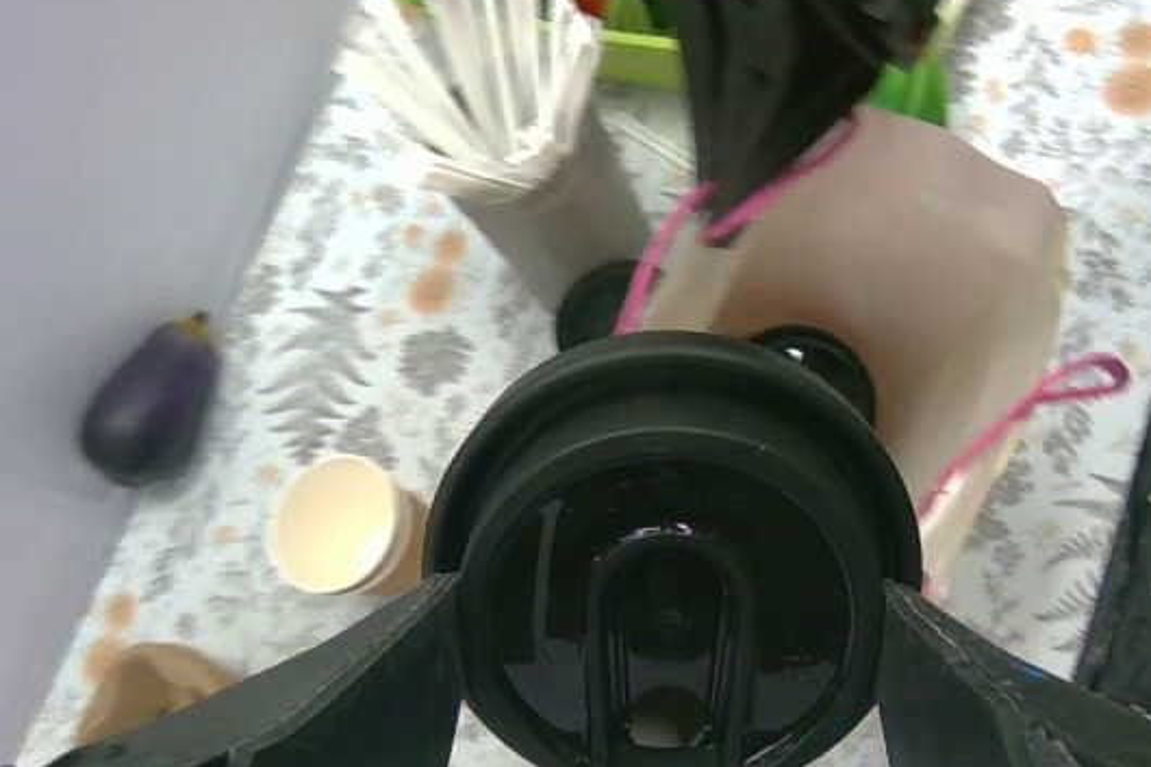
how long is the aubergine actually, not in the image
[A] 12.8 cm
[B] 6.4 cm
[C] 25.7 cm
-> [A] 12.8 cm
Give me the depth of the aubergine.
[A] 63.5 cm
[B] 36.0 cm
[C] 20.4 cm
-> [A] 63.5 cm
